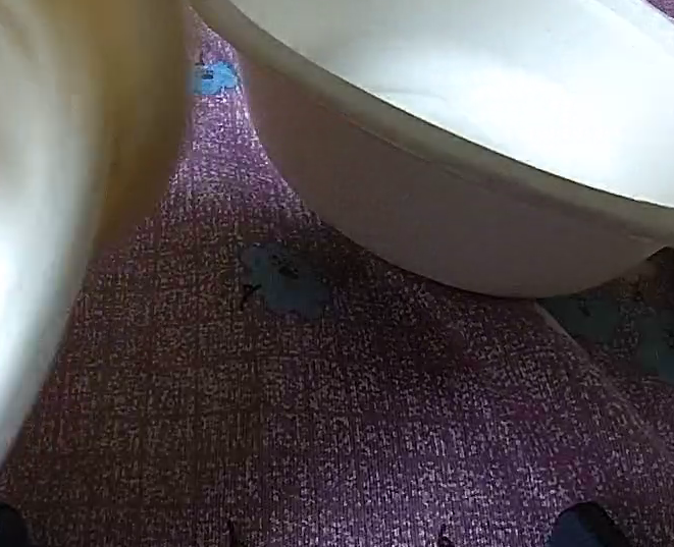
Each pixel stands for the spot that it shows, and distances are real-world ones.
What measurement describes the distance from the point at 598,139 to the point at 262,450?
0.144 metres

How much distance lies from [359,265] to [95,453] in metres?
0.084

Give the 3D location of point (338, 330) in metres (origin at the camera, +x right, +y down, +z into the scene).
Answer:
(0.000, 0.014, 0.155)

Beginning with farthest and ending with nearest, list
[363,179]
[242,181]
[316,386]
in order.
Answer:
1. [242,181]
2. [316,386]
3. [363,179]

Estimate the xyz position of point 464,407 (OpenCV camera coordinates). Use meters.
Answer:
(0.030, 0.031, 0.143)

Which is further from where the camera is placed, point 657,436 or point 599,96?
point 599,96

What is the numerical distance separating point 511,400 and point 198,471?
75 mm

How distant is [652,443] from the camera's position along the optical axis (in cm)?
13.9

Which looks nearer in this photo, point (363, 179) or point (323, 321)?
point (363, 179)

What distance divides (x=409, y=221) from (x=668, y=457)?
3.50 inches

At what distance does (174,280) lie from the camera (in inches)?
6.41

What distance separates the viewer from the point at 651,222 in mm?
101

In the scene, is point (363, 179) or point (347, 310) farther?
point (347, 310)

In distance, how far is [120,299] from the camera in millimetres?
158

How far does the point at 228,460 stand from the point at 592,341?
0.328ft

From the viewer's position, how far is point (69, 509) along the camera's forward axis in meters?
0.120

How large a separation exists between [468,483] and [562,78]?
0.143 metres

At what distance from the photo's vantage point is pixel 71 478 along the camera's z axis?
125 mm

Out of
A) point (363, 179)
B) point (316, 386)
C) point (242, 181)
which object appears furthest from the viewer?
point (242, 181)

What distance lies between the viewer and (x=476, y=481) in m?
0.131

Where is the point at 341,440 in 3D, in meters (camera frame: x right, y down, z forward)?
(0.001, 0.037, 0.136)

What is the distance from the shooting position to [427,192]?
0.114 metres

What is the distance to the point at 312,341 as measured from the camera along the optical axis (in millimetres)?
153
